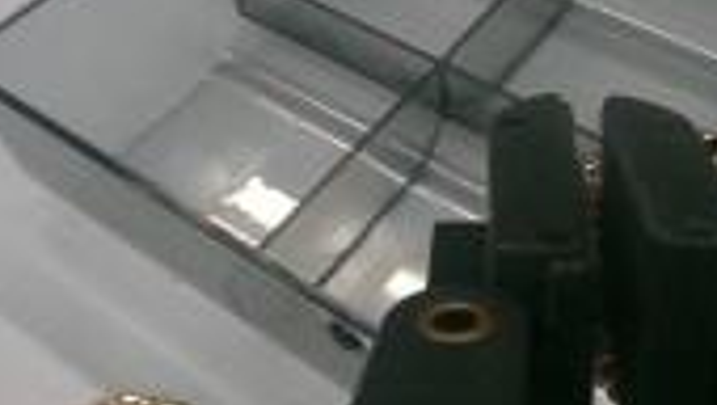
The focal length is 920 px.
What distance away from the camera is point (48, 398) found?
7.14 inches

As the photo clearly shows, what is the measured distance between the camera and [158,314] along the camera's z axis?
189mm

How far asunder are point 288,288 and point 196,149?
0.276ft

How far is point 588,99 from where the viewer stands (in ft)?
0.674

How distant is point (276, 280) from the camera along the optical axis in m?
0.136

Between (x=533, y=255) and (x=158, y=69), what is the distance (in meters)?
0.154

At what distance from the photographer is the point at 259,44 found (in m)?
0.223

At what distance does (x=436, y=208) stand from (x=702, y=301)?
0.124 metres

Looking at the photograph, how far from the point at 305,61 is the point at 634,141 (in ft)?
0.482

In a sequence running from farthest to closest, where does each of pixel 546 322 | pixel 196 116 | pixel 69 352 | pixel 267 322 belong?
pixel 196 116, pixel 69 352, pixel 267 322, pixel 546 322

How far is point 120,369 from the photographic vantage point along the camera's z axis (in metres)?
0.183

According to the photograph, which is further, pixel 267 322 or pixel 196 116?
pixel 196 116

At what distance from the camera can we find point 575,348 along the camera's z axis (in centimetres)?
7.2

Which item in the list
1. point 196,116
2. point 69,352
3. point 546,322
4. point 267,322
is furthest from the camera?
point 196,116

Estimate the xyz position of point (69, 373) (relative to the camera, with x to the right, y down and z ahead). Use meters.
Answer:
(-0.053, 0.031, 0.184)

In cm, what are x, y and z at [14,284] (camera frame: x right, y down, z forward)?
(-6.8, 1.6, 19.7)

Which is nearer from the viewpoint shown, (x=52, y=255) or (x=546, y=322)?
(x=546, y=322)

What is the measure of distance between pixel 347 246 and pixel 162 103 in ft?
0.194

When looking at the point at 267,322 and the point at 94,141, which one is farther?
the point at 94,141

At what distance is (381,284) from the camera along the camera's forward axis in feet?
0.604

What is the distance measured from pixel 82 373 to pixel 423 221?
0.071 meters

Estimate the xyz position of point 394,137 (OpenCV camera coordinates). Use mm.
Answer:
(7, -13, 181)

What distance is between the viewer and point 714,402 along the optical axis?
71 mm
